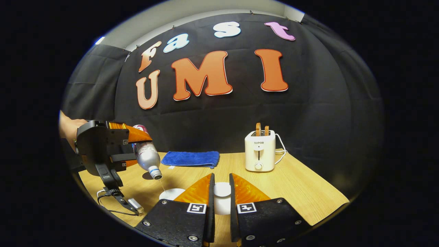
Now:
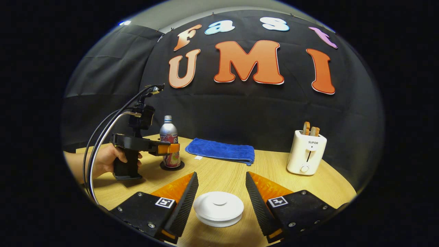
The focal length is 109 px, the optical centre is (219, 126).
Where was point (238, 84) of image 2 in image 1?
[194, 99]
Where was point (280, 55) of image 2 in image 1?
[227, 64]
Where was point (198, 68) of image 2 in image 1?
[159, 88]
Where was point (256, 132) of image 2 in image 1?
[216, 138]
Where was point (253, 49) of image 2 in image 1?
[203, 63]
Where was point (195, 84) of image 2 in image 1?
[160, 104]
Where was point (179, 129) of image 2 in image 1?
[154, 144]
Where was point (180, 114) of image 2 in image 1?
[153, 132]
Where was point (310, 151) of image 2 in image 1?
[258, 151]
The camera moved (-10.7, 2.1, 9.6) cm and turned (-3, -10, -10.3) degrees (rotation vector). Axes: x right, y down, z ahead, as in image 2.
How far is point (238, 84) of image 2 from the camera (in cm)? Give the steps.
In image 1: (194, 99)
Lens distortion: too large to triangulate
Depth by eye ~ 52.6 cm
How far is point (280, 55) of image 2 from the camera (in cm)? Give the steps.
In image 1: (227, 64)
Lens distortion: too large to triangulate
Depth by eye ~ 38.9 cm
